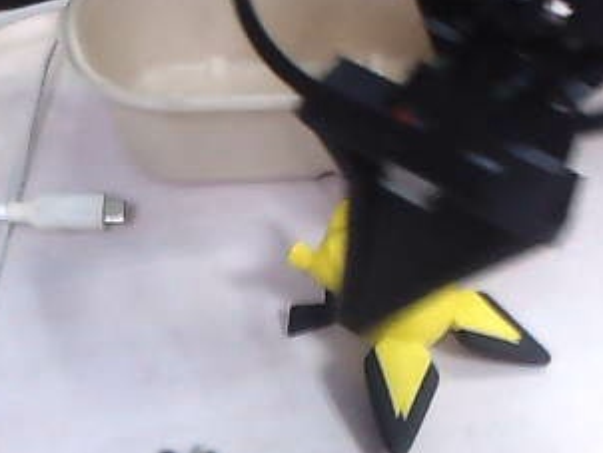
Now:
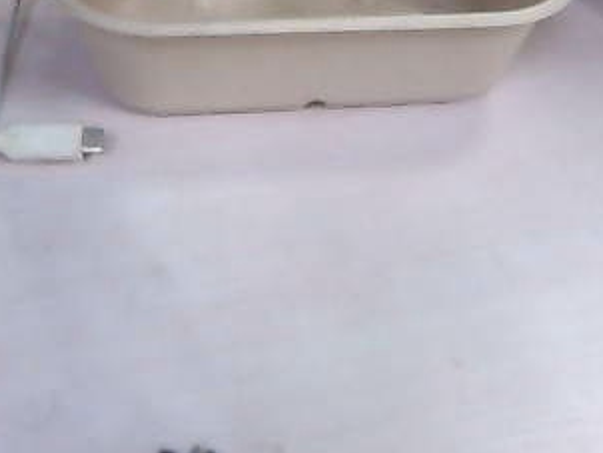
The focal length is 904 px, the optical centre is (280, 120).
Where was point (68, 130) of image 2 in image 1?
[91, 201]
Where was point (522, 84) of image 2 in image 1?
hidden
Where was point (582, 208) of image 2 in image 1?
[589, 278]
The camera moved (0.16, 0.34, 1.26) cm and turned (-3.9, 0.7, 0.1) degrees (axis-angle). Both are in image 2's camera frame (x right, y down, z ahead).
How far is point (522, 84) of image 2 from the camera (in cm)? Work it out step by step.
Same point in image 1: hidden, so can't triangulate
Depth by eye ≈ 34.3 cm
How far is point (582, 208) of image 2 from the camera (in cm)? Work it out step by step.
Same point in image 1: (589, 278)
Lens distortion: small
Without the rotation = (589, 278) rotated by (3.9, -0.7, -0.1) degrees = (574, 214)
Disparity in x = 574 - 582 = -8 px, too small to triangulate
Depth by eye ≈ 29.3 cm
